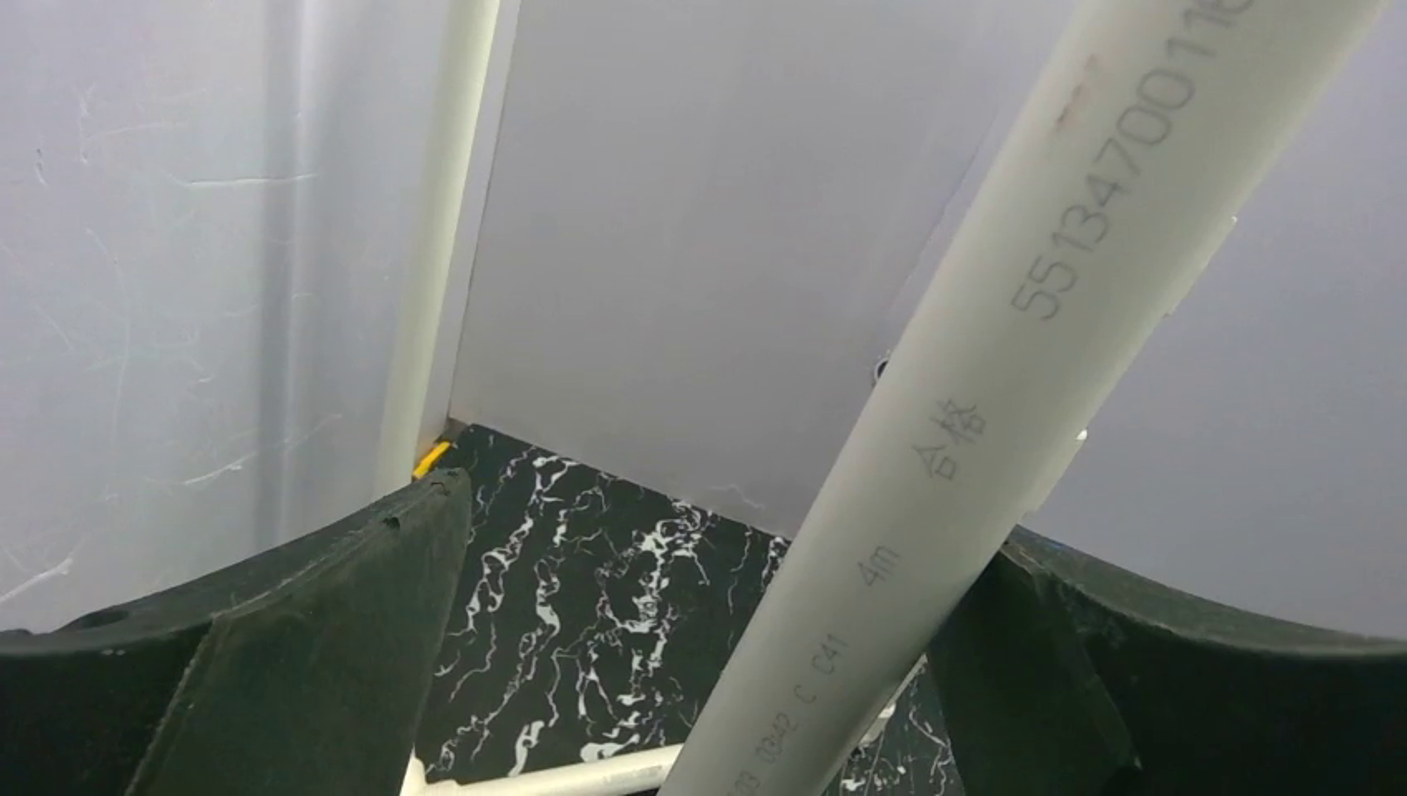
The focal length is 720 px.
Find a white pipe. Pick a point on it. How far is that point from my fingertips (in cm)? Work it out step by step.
Where the fingertips would meet: pixel (679, 490), depth ~ 14.9 cm
White pipe: pixel (1180, 83), depth ~ 7.2 cm
Forward = object depth - fingertip depth = 7.2 - 14.9 = -7.7 cm
Right of the fingertips ~ 5.2 cm
Down from the fingertips ~ -5.0 cm
Straight-line distance = sqrt(forward**2 + right**2 + down**2) = sqrt((-7.7)**2 + 5.2**2 + (-5.0)**2) = 10.6 cm
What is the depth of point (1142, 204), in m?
0.08
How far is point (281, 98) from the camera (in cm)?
39.6
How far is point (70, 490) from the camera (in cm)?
35.0
